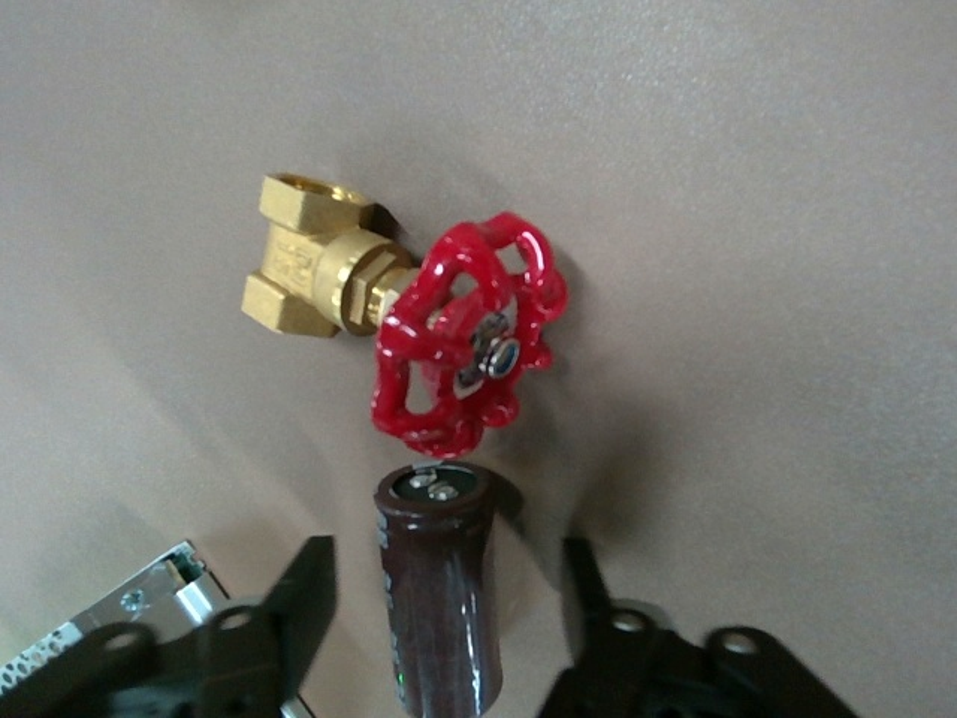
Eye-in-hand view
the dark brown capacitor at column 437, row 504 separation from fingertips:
43 mm.
